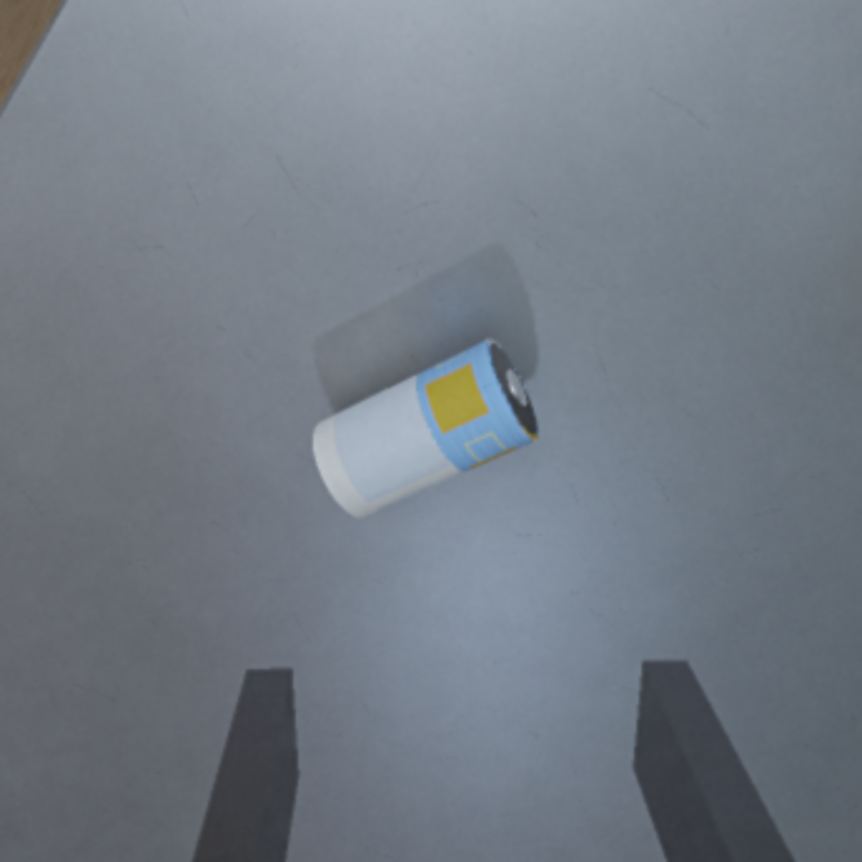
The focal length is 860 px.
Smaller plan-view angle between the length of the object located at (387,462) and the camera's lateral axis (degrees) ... 30
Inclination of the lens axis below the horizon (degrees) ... 58
